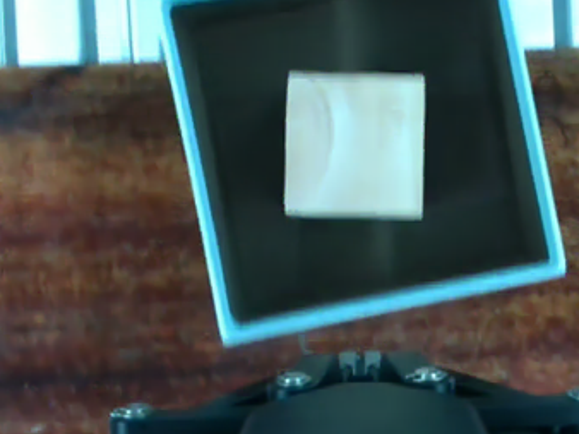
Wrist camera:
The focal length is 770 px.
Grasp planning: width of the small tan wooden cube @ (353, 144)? 5.8 cm
